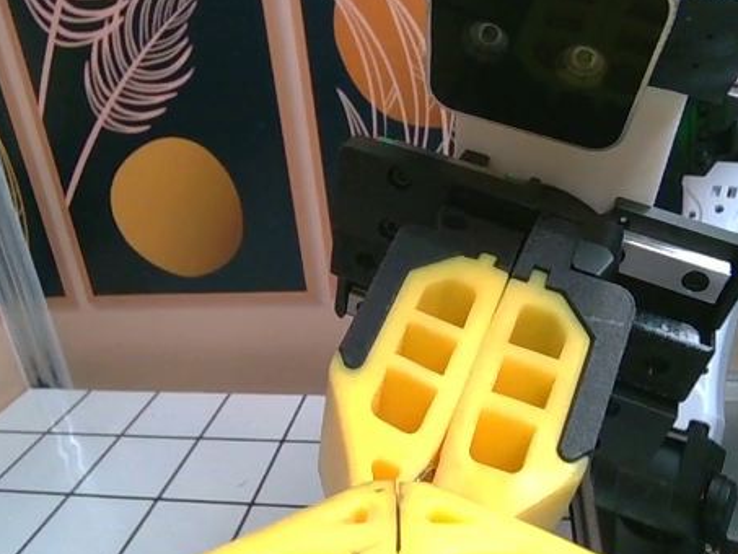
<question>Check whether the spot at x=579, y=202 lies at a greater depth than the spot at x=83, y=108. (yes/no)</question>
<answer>No</answer>
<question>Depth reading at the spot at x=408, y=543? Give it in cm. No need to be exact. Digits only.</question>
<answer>7</answer>
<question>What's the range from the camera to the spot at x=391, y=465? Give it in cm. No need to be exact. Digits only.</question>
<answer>11</answer>
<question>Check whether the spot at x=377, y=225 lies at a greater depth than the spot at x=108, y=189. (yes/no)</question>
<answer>No</answer>
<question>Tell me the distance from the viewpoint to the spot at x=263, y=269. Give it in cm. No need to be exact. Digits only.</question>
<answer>82</answer>
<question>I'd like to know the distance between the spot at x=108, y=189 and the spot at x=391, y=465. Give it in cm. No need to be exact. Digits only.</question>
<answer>80</answer>
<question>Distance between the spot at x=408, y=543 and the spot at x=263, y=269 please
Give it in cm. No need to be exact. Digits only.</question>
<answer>76</answer>
